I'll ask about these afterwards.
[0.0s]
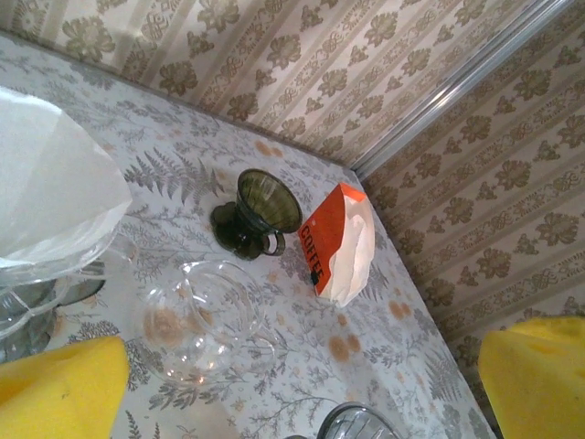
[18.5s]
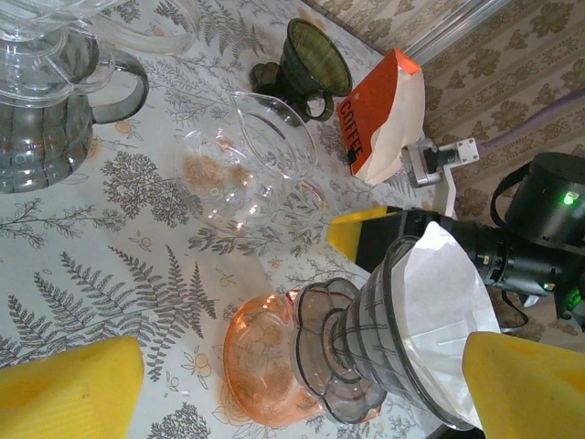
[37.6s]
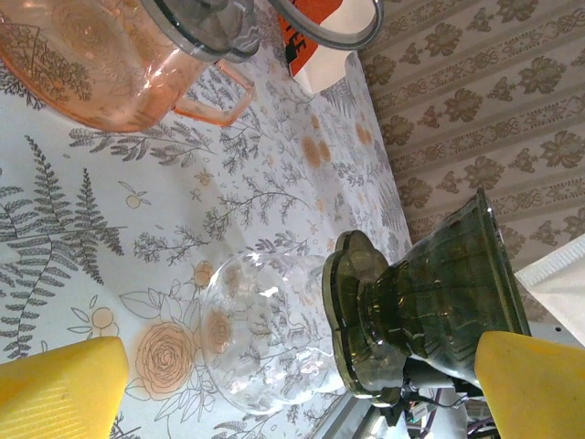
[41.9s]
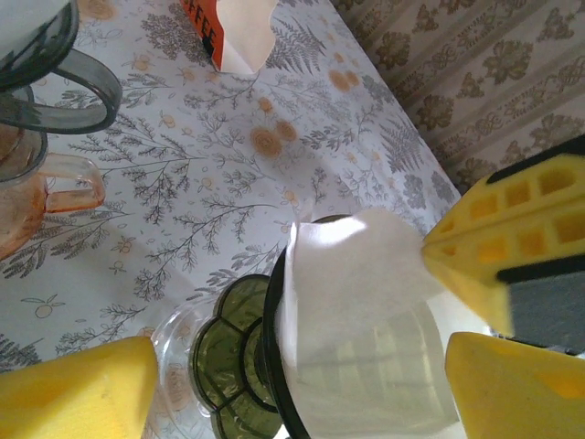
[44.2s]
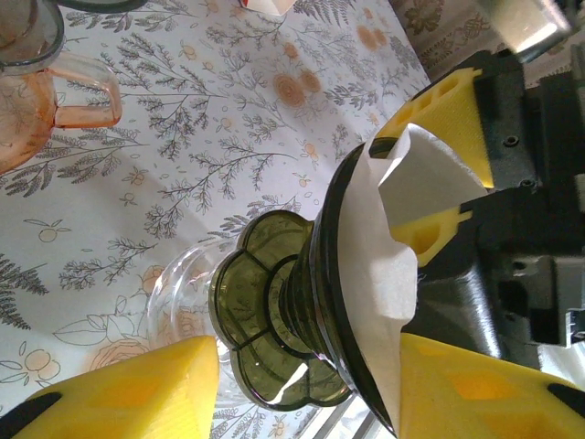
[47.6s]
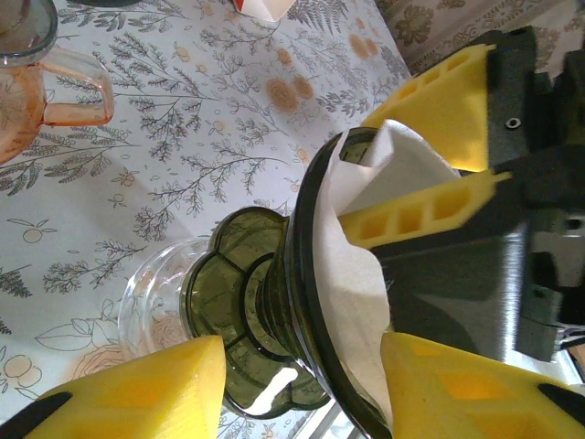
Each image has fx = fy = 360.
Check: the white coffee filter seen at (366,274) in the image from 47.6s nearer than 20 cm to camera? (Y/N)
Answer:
Y.
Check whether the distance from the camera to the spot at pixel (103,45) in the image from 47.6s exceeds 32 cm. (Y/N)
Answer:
N.
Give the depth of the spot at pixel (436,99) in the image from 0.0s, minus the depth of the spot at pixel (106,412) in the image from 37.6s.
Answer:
78.2 cm.
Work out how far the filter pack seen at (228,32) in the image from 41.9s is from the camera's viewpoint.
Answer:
35.9 cm.
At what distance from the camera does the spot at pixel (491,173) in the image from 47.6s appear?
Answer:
8.8 cm.
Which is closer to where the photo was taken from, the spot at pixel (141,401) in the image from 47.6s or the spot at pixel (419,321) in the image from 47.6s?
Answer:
The spot at pixel (141,401) in the image from 47.6s.
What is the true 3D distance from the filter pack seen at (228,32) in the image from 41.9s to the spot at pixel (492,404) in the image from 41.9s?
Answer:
38.1 cm.
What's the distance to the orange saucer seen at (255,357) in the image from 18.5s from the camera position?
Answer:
29.8 cm.
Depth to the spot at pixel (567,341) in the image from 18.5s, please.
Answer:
65.8 cm.
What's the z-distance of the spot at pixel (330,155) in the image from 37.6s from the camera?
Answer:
47.3 cm.
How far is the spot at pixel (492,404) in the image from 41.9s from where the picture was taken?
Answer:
7.3 cm.
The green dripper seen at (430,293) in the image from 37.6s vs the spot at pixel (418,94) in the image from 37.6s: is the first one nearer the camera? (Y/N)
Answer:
Y.
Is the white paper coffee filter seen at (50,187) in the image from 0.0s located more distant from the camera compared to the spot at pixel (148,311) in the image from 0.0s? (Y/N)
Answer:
N.
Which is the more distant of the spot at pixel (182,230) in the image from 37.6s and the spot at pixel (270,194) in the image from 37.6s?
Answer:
The spot at pixel (270,194) in the image from 37.6s.
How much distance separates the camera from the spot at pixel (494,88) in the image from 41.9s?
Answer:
58.8 cm.
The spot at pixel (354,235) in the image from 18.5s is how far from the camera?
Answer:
29.2 cm.
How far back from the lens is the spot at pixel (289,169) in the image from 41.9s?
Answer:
40.0 cm.
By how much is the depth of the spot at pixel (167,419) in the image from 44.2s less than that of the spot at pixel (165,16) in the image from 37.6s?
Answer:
6.9 cm.
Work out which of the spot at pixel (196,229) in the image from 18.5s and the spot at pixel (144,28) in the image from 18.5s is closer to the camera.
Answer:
The spot at pixel (196,229) in the image from 18.5s.
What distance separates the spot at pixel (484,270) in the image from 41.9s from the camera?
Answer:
11.4 cm.
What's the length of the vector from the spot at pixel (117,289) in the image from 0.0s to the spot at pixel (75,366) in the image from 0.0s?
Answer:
31.0 cm.
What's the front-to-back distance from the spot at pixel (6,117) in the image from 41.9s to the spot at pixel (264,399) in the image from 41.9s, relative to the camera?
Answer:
3.7 cm.
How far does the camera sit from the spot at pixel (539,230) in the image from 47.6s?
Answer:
7.5 cm.
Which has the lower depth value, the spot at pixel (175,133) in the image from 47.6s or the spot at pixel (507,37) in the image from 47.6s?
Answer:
The spot at pixel (507,37) in the image from 47.6s.
